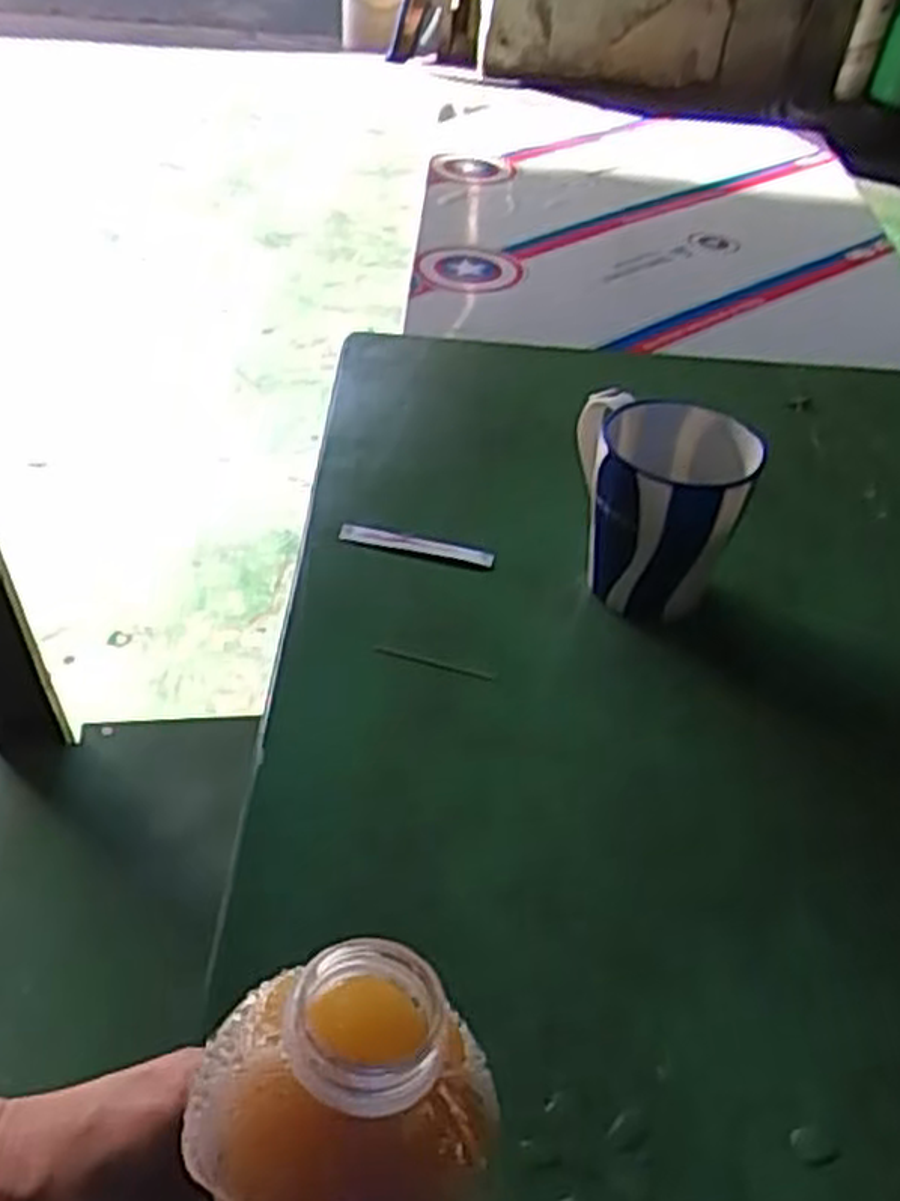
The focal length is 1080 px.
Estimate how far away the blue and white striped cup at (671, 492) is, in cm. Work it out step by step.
Endpoints: (670, 400), (670, 621)
True span ≈ 12.2 cm
Span in pixels = 621 − 400 = 221 px
Depth = focal length × true span ÷ span in pixels = 1080 × 12.2 ÷ 221 = 59.6 cm
